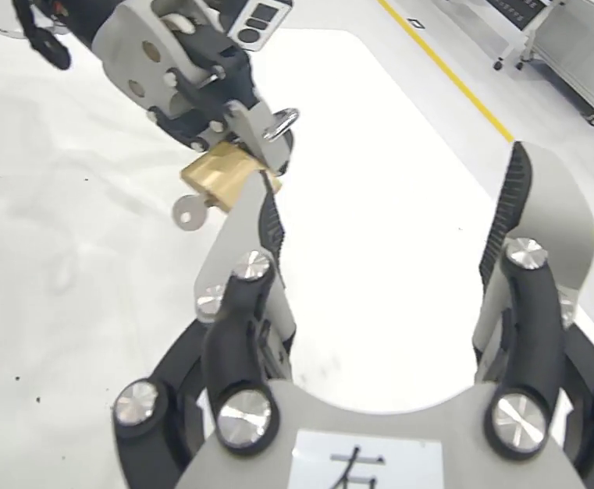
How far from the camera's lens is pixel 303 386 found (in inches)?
12.34

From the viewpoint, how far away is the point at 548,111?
2.202 m

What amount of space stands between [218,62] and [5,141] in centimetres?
26.5

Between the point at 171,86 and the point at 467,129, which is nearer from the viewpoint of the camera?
the point at 171,86

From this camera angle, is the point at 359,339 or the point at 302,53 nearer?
the point at 359,339

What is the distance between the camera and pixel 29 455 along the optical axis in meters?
0.265

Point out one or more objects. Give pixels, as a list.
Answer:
- key (186, 210)

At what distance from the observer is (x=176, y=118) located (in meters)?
0.233

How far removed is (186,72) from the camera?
7.95 inches

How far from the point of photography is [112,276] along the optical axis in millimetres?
325

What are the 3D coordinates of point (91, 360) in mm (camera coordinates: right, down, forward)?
(-140, 79, 296)

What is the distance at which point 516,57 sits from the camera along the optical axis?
2528 mm

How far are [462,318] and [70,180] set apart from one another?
15.38 inches

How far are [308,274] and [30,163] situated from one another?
265 millimetres

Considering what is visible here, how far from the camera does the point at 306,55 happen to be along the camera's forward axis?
526 millimetres

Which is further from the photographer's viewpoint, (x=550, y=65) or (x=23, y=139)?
(x=550, y=65)

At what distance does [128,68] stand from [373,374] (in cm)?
28.9

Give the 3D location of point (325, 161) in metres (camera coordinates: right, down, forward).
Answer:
(0.034, -0.097, 0.434)
